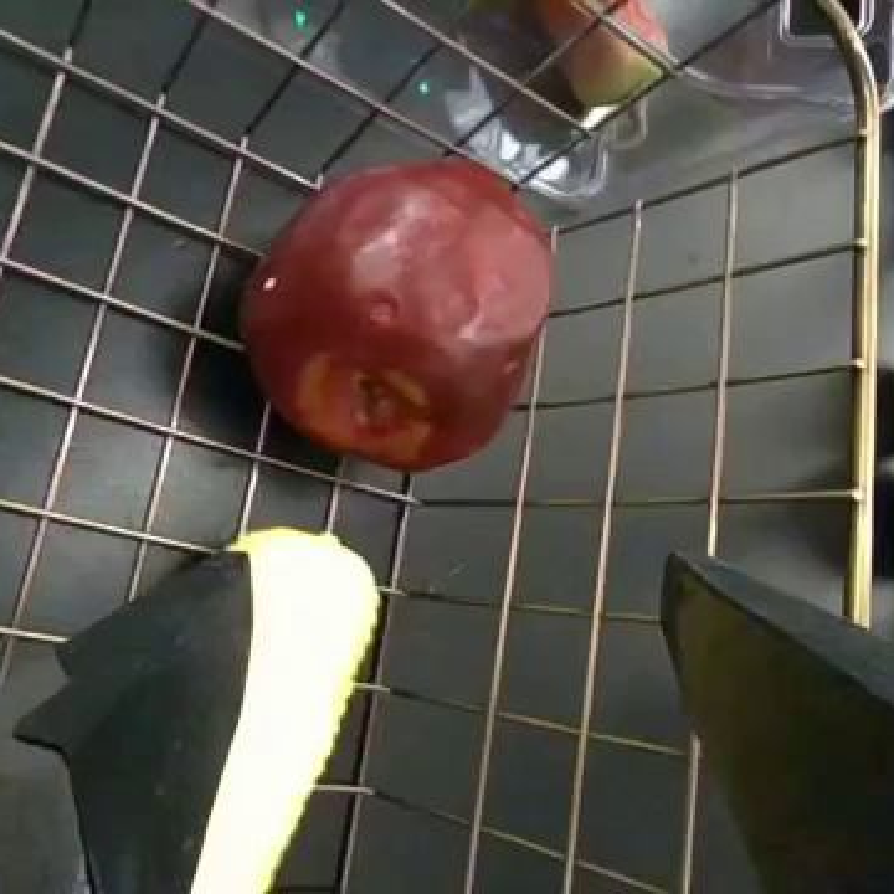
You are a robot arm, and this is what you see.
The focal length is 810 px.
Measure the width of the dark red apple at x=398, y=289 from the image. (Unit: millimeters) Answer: 64 mm
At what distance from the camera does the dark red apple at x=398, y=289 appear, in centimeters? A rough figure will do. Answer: 17 cm
